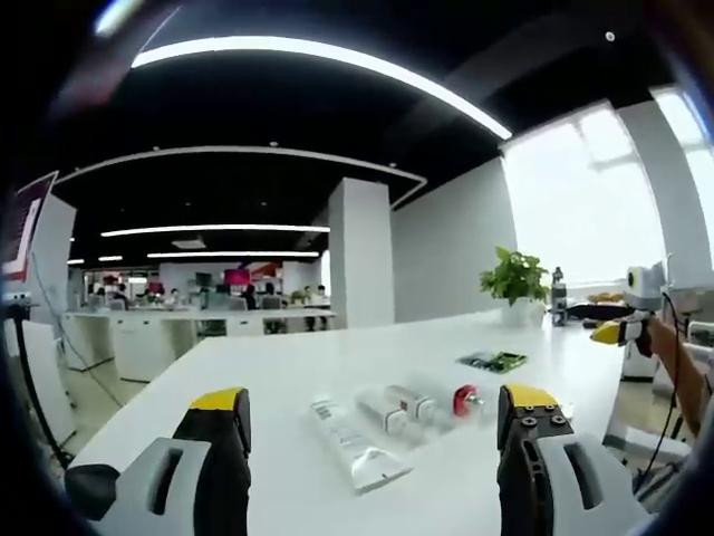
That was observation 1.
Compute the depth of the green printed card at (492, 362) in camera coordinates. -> around 0.482 metres
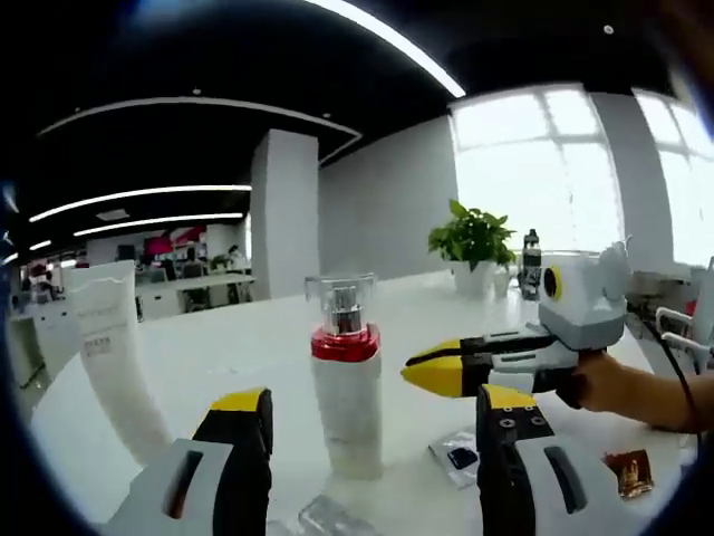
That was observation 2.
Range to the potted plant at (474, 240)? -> around 0.837 metres
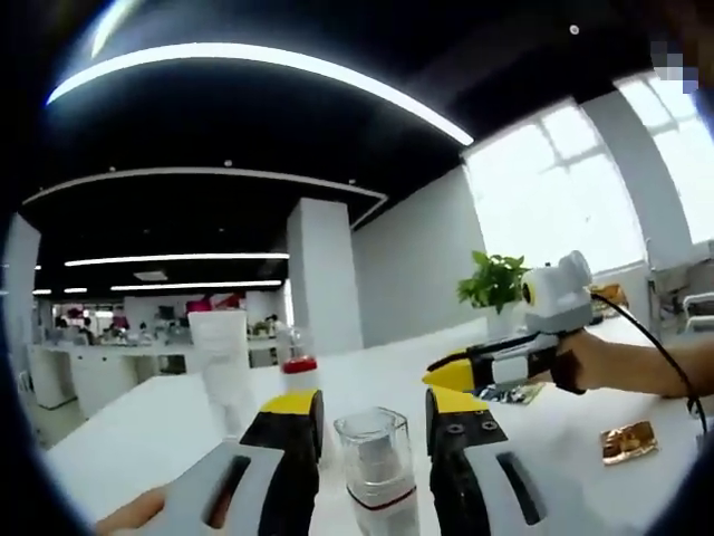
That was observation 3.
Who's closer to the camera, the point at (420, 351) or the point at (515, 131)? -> the point at (420, 351)
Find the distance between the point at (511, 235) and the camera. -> around 2.141 metres
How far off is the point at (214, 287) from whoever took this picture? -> around 4.554 metres
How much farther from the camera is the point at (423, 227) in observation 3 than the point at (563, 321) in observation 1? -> 2.352 metres
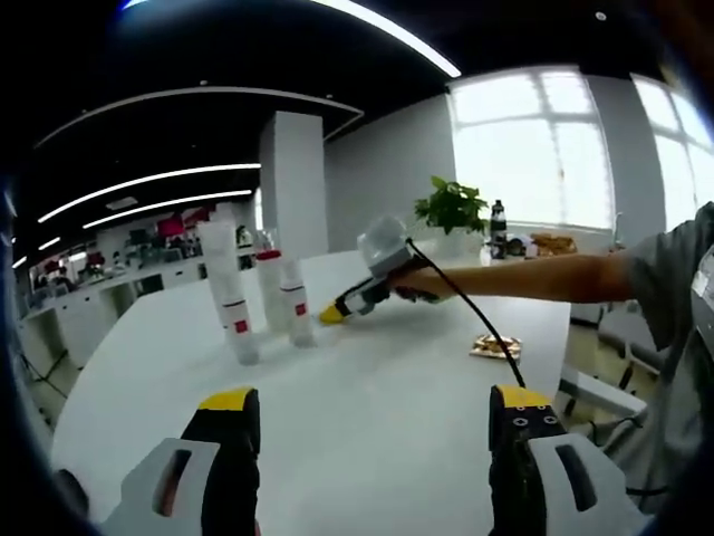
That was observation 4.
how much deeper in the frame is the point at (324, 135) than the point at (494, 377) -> around 3.244 metres
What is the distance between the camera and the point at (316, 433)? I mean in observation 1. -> around 0.260 metres
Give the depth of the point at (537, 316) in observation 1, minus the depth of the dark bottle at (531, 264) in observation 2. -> 0.207 metres
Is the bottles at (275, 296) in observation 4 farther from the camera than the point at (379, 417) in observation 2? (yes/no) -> yes
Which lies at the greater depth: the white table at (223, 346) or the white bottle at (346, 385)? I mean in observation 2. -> the white table
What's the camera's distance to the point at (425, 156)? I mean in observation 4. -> around 2.538 metres
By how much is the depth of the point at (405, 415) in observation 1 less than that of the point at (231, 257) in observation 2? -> 3.875 metres
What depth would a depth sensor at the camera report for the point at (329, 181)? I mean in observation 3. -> around 2.784 metres
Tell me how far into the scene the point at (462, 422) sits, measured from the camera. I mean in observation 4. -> around 0.162 metres
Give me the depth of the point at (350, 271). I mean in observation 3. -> around 3.149 metres
